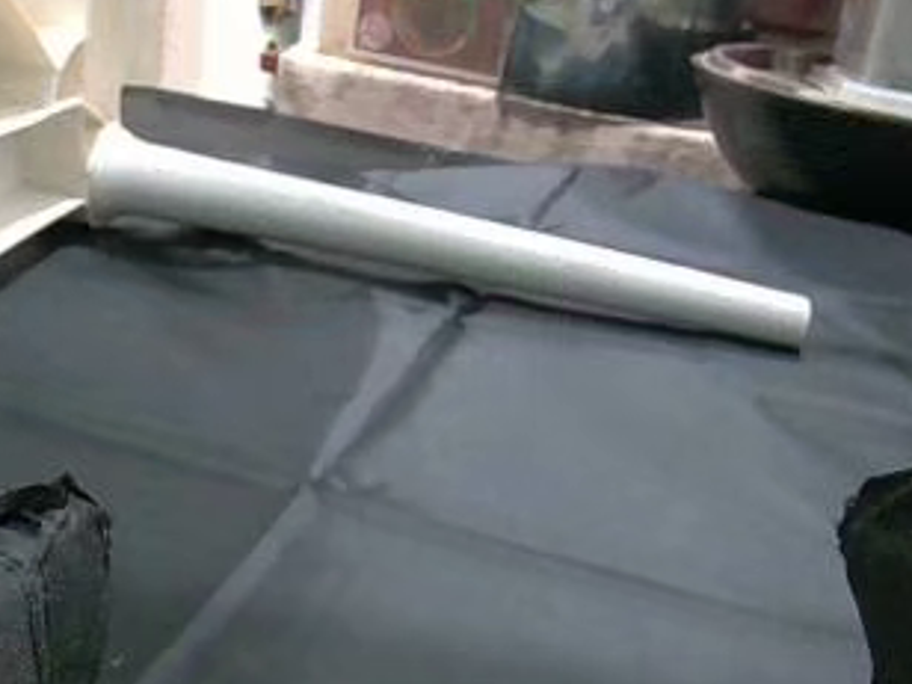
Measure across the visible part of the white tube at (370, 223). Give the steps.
Actual size ≈ 35.6 cm
Edge pixels: (91, 171), (810, 305)
Apparent size = √((810 - 91)² + (305 - 171)²) = 731 px
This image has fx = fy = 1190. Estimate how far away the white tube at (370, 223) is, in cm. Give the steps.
Distance from the camera = focal length × actual size / apparent size = 1190 × 35.6 / 731 = 58.0 cm
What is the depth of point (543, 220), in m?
0.705
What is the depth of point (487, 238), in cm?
58.6
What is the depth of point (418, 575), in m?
0.347
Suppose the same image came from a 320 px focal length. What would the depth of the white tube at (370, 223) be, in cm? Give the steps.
Distance from the camera = focal length × actual size / apparent size = 320 × 35.6 / 731 = 15.6 cm
